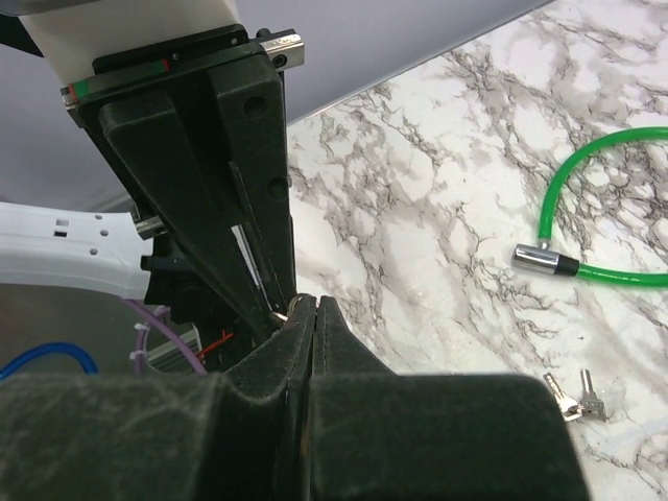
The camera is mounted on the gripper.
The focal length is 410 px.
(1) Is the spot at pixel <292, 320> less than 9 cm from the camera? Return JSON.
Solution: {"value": false}
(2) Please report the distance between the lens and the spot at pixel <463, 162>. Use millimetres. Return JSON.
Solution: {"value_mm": 496}
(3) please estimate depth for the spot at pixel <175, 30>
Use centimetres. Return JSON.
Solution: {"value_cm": 12.4}
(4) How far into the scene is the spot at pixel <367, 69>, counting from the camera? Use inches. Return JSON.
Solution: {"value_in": 24.9}
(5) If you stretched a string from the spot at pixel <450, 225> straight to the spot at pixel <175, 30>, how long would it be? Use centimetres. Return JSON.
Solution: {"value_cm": 37.9}
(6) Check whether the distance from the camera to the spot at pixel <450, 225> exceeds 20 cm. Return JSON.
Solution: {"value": true}
